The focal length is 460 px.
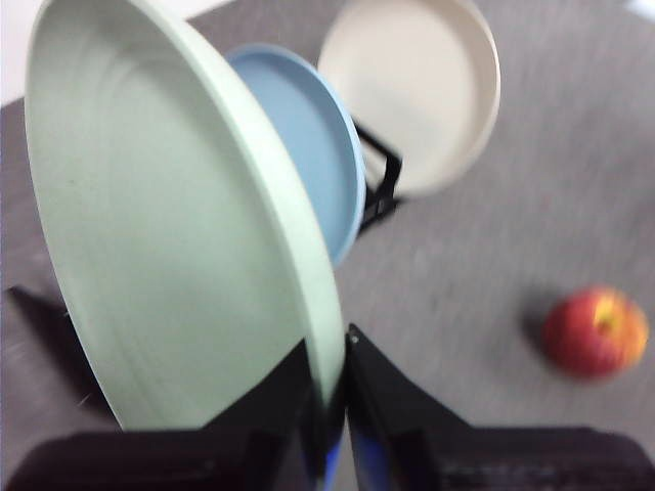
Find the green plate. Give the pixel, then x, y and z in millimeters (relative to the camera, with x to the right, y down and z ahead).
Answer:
[175,235], at (-58, -4, 171)

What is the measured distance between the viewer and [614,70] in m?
0.62

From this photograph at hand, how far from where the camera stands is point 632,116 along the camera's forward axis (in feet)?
1.88

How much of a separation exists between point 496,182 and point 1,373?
1.706 ft

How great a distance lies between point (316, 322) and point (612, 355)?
0.34 m

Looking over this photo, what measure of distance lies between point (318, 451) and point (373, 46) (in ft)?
1.48

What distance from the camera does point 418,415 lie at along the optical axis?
0.08 m

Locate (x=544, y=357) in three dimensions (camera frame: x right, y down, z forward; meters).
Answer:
(0.186, 0.099, 0.414)

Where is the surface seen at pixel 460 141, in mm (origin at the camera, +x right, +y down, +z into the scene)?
(117, -98, 435)

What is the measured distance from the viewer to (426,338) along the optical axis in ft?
1.39

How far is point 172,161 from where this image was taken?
15.8cm

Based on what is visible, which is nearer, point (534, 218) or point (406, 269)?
point (406, 269)

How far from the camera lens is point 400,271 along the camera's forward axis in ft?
1.50

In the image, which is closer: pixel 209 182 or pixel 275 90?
pixel 209 182

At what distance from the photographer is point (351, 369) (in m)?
0.10

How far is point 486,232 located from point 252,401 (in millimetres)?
434

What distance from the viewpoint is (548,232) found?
484mm

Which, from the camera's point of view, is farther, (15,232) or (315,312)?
(15,232)
